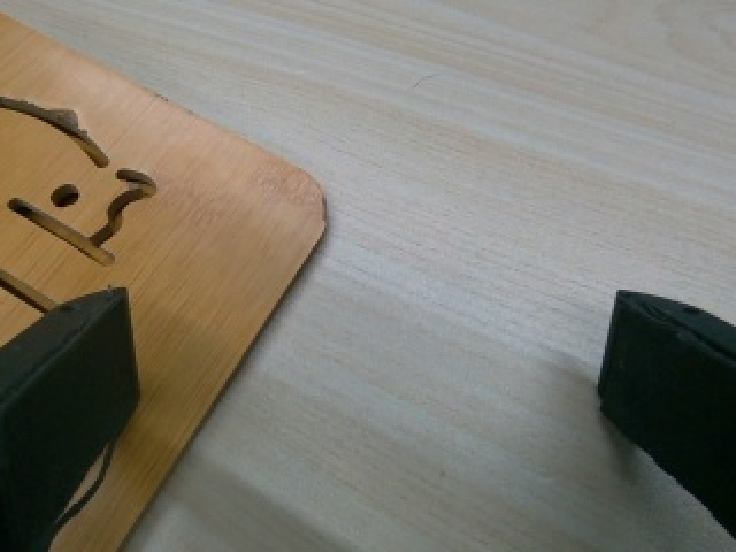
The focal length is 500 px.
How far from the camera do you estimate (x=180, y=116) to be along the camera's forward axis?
121 mm

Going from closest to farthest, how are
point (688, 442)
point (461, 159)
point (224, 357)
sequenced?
point (688, 442) → point (224, 357) → point (461, 159)

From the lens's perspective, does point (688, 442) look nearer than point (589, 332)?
Yes

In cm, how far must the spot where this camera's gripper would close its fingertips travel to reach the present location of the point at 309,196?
2.8

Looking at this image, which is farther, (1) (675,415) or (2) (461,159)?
(2) (461,159)

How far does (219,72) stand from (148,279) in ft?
0.25

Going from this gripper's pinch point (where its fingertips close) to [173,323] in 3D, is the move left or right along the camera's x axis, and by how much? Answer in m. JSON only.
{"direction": "left", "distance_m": 0.038}

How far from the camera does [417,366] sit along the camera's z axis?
10.4cm

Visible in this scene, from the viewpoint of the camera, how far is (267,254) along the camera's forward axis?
110mm

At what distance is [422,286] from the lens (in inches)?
4.45

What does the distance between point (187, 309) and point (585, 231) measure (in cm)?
9.1

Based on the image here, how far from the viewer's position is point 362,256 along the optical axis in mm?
117

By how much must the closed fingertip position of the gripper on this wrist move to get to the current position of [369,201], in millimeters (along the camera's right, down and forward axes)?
(2, -25, 12)

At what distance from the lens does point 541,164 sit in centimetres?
12.9

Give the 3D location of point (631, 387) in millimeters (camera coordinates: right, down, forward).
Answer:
(41, 18, 82)

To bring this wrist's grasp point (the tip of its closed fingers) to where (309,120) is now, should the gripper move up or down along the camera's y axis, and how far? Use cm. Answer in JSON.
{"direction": "up", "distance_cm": 4.9}

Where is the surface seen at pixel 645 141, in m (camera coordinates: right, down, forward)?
(0.069, -0.034, 0.133)

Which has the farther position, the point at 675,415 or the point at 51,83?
the point at 51,83

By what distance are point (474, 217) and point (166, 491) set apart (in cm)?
8.9

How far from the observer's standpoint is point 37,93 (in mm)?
116

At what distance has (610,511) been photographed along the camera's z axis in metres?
0.09

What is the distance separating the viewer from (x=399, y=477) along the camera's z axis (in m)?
0.09

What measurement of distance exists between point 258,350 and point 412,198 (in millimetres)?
52

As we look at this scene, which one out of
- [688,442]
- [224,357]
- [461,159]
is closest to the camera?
[688,442]

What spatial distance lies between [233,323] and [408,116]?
7.5cm

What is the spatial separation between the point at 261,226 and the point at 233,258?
0.033 feet

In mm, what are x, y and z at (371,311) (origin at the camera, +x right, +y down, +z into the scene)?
(0, 8, 110)
